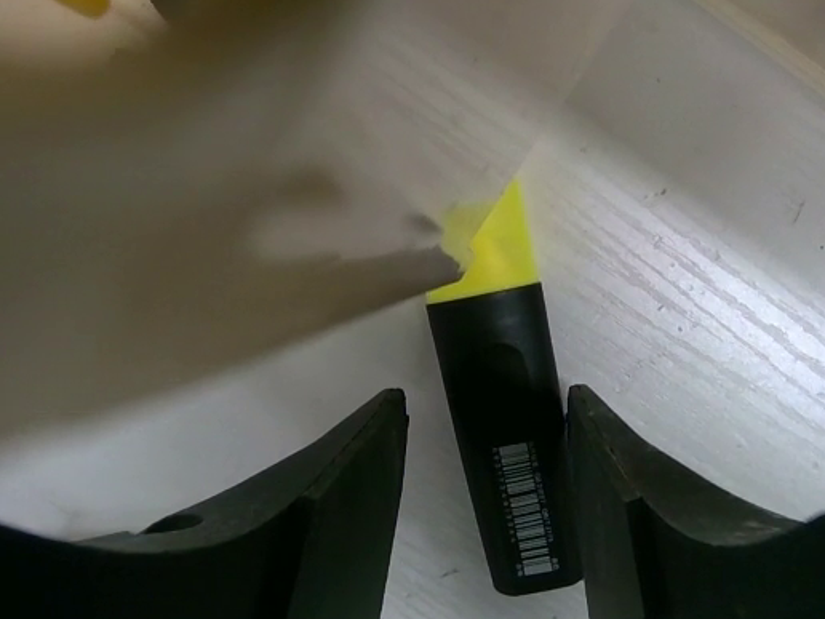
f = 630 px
| the yellow cap at (x=496, y=255) distance along gripper axis (cm) | 2.5 |
